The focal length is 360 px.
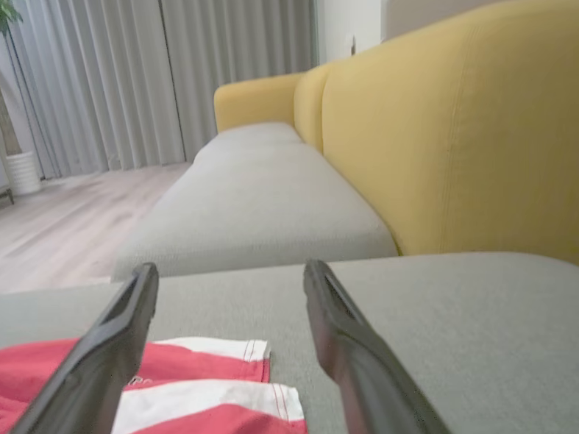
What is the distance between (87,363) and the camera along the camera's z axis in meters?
0.07

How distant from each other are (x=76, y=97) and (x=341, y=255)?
3894 millimetres

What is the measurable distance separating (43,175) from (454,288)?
4.47 m

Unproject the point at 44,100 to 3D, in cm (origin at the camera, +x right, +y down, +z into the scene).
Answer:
(-254.4, -123.9, 349.2)

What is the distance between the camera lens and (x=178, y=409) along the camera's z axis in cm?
22.3

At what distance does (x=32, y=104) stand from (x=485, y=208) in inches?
169.87

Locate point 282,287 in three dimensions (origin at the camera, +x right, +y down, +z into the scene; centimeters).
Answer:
(-0.8, 8.4, 43.1)

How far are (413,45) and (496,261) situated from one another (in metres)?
0.45

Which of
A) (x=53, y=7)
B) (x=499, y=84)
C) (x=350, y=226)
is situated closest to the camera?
(x=499, y=84)

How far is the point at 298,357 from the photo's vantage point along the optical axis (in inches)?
12.12

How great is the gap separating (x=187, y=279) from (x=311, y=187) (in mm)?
506

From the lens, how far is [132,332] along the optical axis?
7.9 centimetres

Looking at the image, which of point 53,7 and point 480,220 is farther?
point 53,7

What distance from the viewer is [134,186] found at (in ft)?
9.51

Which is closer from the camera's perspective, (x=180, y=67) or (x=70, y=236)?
(x=70, y=236)

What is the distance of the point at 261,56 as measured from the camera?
3637mm

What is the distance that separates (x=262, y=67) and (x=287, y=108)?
3.472 ft

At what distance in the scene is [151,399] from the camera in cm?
22.9

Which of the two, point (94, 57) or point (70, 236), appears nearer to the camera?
point (70, 236)

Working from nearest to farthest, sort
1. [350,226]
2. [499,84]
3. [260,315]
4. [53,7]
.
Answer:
[260,315], [499,84], [350,226], [53,7]

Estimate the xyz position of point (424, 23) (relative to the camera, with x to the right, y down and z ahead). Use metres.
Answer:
(0.460, -0.670, 1.389)

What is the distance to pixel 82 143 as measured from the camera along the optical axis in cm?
369.1

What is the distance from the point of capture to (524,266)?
1.586ft
